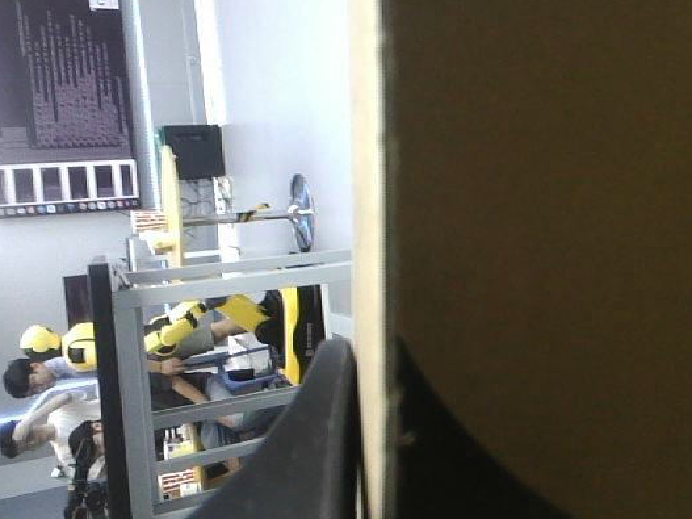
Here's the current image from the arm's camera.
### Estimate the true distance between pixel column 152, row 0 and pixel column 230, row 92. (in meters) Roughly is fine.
1.01m

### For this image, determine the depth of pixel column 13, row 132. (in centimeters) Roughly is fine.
426cm

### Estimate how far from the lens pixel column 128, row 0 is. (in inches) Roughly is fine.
170in

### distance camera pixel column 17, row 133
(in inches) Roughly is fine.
168in

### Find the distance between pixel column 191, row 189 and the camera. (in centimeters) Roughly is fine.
431cm

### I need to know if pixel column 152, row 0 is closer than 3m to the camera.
No

